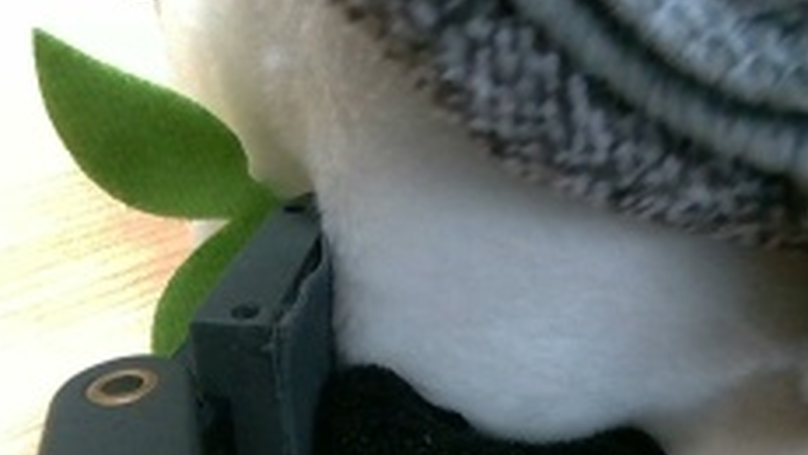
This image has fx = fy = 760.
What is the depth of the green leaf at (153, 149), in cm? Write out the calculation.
Real size ~ 3.3 cm
Edges: (44, 95), (254, 199)
Size in pixels = sqrt((254 - 44)**2 + (199 - 95)**2) = 234 px
Depth = focal length * real size / size in pixels = 760 * 3.3 / 234 = 10.7 cm
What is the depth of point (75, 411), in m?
0.065
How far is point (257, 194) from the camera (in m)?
0.101
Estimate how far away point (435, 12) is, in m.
0.063
